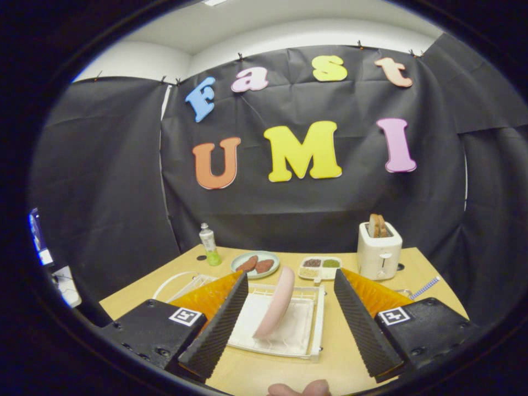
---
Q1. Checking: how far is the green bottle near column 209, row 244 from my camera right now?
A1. 684 millimetres.

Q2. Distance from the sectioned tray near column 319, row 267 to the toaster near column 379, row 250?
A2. 236 millimetres.

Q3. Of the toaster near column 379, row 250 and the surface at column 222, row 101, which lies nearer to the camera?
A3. The toaster near column 379, row 250.

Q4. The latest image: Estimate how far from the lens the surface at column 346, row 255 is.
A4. 642 millimetres.

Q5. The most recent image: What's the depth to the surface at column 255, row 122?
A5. 795 millimetres.

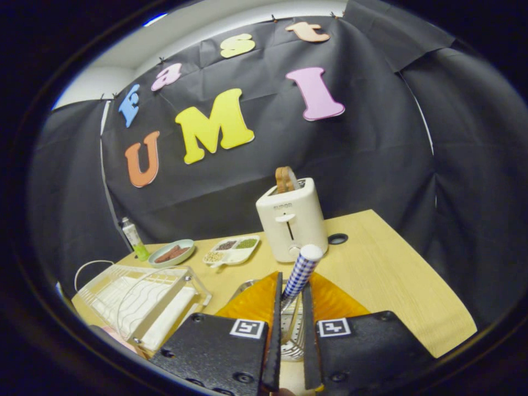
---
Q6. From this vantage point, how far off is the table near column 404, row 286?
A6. 170 millimetres.

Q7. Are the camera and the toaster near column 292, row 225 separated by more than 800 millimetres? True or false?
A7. False.

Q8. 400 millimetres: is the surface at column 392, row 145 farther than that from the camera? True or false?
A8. True.

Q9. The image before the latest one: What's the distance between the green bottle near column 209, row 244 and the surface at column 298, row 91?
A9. 889 millimetres.

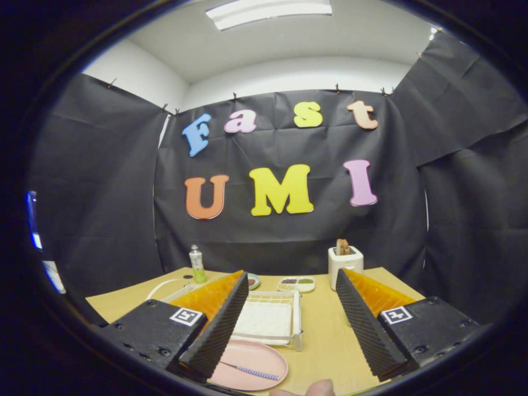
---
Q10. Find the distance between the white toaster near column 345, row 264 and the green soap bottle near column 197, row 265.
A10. 632 millimetres.

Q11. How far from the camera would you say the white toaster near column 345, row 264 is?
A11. 543 millimetres.

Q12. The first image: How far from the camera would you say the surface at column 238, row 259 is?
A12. 710 millimetres.

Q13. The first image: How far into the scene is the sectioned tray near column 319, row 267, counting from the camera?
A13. 572 millimetres.

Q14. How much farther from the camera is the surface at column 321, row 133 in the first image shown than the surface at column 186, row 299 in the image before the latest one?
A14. 406 millimetres.

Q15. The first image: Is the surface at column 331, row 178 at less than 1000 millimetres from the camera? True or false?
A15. True.

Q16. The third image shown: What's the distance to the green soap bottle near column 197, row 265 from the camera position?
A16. 719 millimetres.

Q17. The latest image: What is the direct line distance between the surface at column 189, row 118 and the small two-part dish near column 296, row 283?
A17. 1459 millimetres.

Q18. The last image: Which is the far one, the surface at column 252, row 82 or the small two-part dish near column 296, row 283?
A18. The surface at column 252, row 82.

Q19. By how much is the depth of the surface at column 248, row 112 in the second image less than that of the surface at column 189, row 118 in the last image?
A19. 574 millimetres.

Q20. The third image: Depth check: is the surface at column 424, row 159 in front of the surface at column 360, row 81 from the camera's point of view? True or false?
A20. True.

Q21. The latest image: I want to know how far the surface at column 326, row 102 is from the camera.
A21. 997 millimetres.

